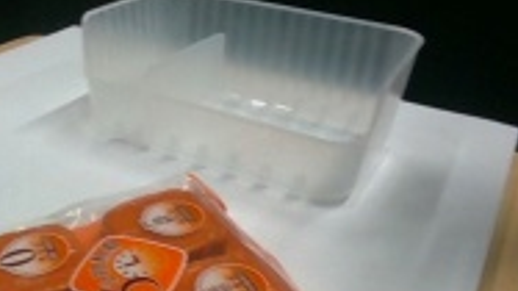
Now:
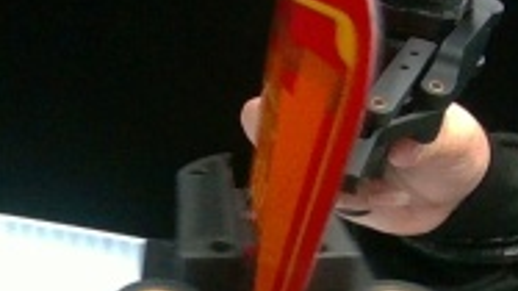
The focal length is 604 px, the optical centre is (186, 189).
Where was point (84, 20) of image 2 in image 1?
out of view
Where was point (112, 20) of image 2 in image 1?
out of view
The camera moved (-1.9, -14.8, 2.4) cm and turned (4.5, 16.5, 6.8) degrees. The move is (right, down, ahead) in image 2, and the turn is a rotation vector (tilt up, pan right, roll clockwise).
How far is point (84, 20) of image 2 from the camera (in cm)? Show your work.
Match in image 1: out of view, so can't triangulate
Depth by eye ≈ 124.7 cm
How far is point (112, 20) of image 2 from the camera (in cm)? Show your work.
Match in image 1: out of view, so can't triangulate
Depth by eye ≈ 122.9 cm
